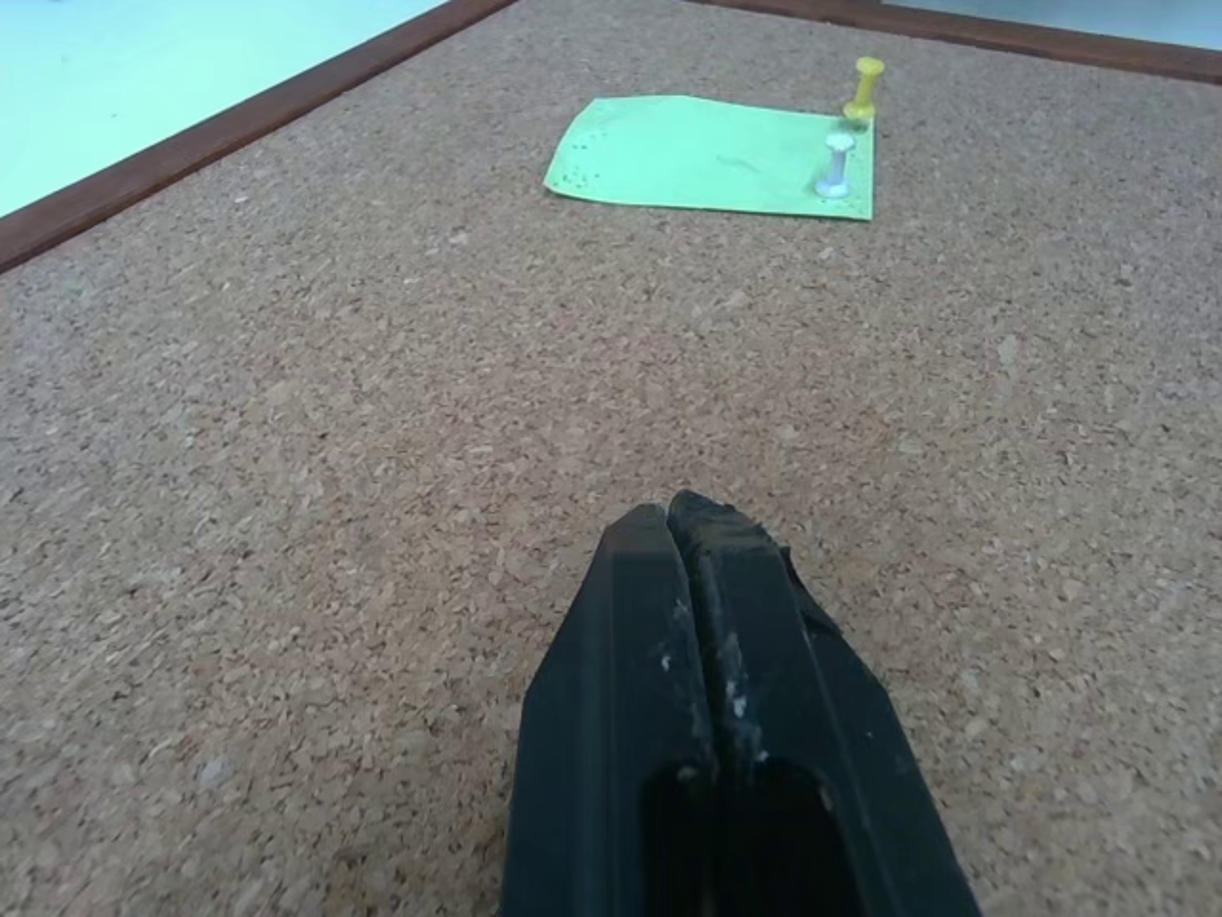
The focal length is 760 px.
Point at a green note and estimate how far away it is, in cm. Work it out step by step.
Location: (655, 151)
Edges: (560, 144), (871, 164)
Apparent size = √((871 - 560)² + (164 - 144)²) = 312 px
Real size ≈ 7.5 cm
Distance = focal length · real size / apparent size = 760 · 7.5 / 312 = 18.3 cm
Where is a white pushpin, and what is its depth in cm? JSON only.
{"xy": [833, 186], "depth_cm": 17.1}
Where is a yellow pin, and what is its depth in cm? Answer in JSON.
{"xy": [860, 109], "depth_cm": 18.9}
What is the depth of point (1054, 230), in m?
0.160
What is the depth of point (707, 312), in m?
0.144
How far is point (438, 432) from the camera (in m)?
0.125
